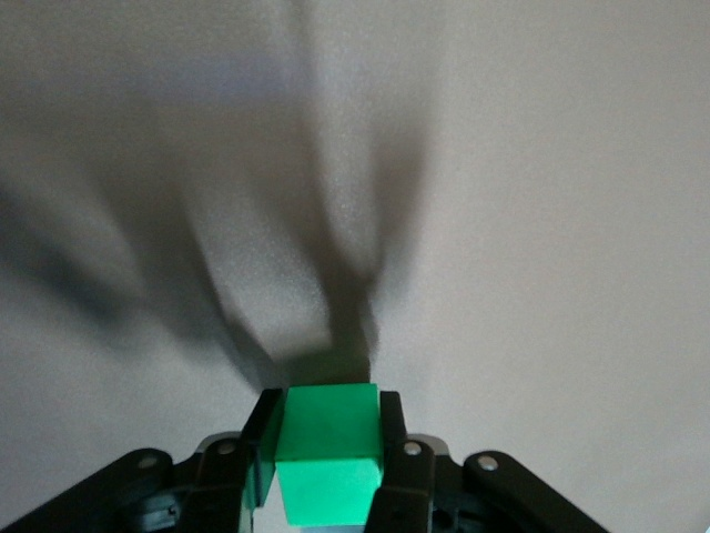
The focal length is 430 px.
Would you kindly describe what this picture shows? A black robotic gripper holds a bright green block over a plain pale grey surface with dark, blurry shadows on it.
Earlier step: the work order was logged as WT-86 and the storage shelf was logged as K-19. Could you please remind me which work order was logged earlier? WT-86
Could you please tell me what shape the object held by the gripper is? A cube or rectangular block
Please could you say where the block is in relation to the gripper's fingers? The block is between the gripper's two black fingers.
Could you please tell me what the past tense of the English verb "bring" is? Brought
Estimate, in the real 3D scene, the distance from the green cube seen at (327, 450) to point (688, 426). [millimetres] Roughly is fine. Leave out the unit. 238
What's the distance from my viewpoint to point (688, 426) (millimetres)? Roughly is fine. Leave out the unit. 248
